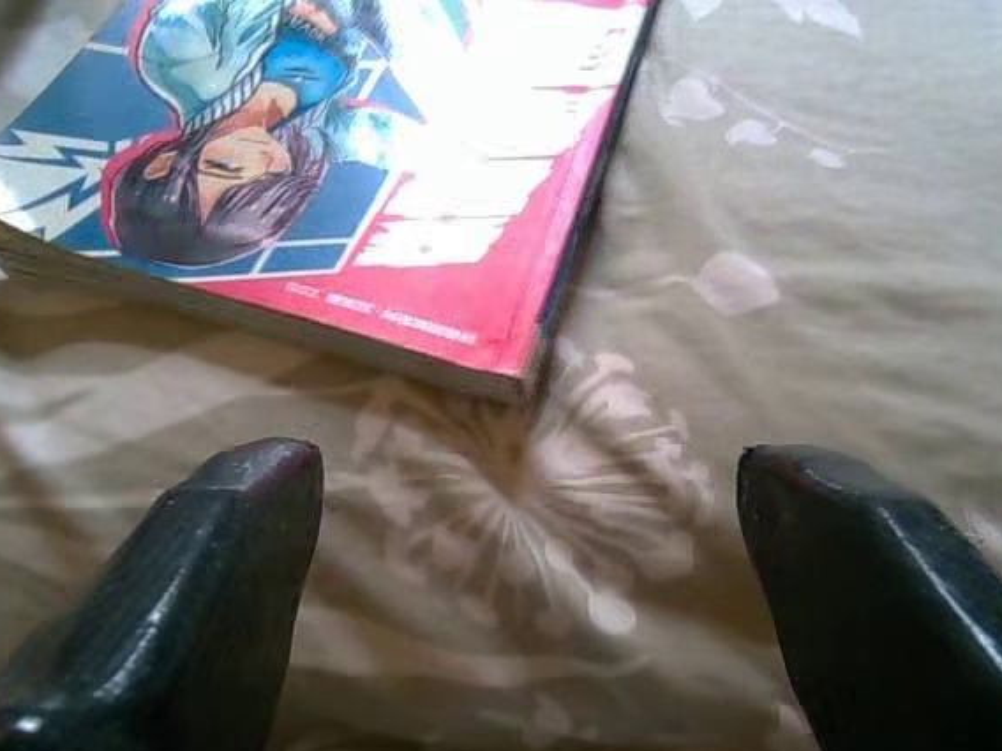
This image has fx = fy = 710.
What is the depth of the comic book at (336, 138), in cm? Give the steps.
Real size ~ 15.2 cm
Opposite edges: (64, 70), (592, 203)
Size in pixels = sqrt((592 - 64)**2 + (203 - 70)**2) = 544 px
Distance from the camera = focal length * real size / size in pixels = 710 * 15.2 / 544 = 19.8 cm
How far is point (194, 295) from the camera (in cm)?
17.0
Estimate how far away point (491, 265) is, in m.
0.17
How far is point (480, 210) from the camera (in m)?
0.18
